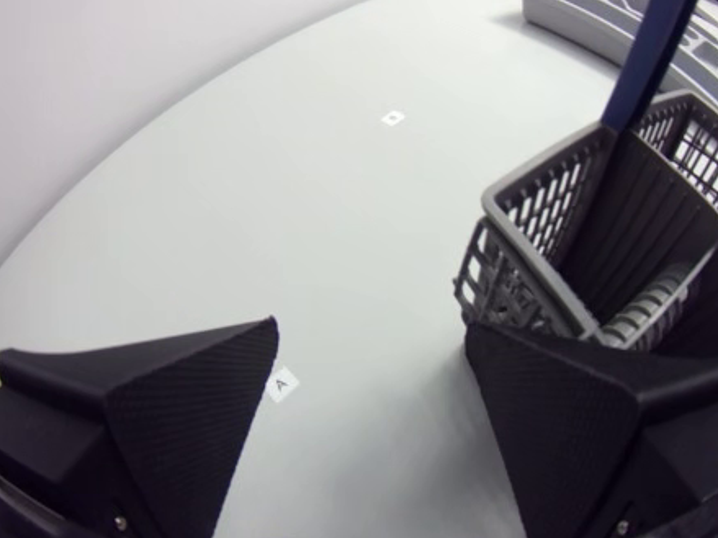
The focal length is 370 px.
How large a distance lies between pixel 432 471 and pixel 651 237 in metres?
0.15

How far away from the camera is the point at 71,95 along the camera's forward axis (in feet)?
0.97

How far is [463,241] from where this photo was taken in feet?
0.76

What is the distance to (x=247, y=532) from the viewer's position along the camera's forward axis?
15.9cm

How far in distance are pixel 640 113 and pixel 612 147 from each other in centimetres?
2.0

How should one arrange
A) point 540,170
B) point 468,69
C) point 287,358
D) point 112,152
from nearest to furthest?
point 540,170 → point 287,358 → point 468,69 → point 112,152

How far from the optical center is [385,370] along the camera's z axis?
0.648ft

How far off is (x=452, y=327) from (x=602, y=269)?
3.50 inches

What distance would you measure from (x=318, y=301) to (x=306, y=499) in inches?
4.62

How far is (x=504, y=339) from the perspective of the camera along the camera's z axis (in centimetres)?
8.7

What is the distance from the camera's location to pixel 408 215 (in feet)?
0.81

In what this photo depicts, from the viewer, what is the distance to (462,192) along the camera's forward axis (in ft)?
0.82

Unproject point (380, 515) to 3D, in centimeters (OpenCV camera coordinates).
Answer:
(0.9, 12.5, 15.7)

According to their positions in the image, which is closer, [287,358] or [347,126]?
[287,358]

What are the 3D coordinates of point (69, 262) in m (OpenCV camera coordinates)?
(-0.286, 0.001, 0.285)

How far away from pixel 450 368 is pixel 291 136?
0.779ft

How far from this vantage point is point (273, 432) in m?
0.19

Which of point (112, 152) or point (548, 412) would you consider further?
point (112, 152)

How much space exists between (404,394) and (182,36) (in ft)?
1.50

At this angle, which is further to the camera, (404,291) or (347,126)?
(347,126)

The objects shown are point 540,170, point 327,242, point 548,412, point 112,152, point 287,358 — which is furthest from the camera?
point 112,152

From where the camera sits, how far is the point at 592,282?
0.523 feet

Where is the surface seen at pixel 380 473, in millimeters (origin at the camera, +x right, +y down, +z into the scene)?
(10, 105, 169)
